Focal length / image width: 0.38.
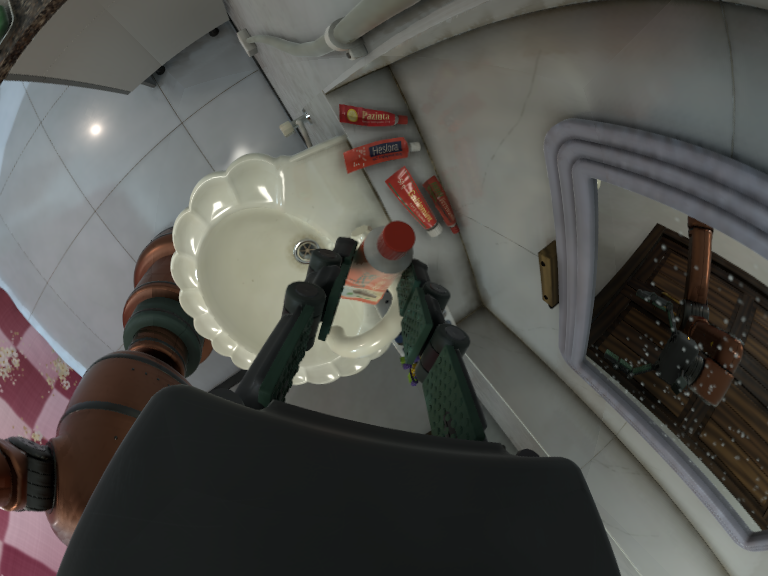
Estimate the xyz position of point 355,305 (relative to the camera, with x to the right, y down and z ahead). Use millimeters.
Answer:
(-62, 38, 640)

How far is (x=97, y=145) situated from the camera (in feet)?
2.44

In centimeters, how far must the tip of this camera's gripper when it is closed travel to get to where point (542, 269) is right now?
22.8

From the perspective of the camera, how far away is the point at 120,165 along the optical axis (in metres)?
0.84

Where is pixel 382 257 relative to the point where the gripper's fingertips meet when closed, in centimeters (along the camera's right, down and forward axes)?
(0.3, -1.2, -1.1)

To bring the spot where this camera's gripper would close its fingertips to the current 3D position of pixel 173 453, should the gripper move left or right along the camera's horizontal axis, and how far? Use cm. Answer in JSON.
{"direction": "left", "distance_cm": 2.5}

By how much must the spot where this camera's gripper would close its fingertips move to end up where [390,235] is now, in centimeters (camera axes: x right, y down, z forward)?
(0.7, -2.1, -2.6)

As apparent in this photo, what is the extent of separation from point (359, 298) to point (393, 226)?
16.2 centimetres

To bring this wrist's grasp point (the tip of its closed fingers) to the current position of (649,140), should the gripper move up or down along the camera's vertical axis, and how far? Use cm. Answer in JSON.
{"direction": "up", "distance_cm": 8.4}

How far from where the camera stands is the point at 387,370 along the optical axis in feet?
3.81

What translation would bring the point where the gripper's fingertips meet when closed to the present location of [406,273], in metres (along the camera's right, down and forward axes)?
(0.018, -0.004, 0.009)

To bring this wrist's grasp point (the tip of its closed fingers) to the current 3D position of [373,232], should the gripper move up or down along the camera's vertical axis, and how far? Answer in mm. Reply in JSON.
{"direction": "up", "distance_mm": 26}

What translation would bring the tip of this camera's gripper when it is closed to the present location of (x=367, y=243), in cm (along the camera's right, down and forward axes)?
(-0.5, -2.0, -0.9)

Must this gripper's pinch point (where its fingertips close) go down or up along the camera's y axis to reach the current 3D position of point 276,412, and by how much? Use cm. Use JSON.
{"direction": "down", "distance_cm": 2.7}

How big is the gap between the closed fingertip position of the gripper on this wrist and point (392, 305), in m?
0.21

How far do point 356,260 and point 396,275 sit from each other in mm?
26

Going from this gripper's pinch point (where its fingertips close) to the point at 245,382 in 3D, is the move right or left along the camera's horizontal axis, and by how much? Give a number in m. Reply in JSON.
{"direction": "left", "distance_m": 0.034}

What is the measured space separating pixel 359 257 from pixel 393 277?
2.8 centimetres

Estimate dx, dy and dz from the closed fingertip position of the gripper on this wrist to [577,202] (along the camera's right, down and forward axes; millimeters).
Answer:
(162, -65, 28)

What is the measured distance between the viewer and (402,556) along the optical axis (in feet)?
0.09
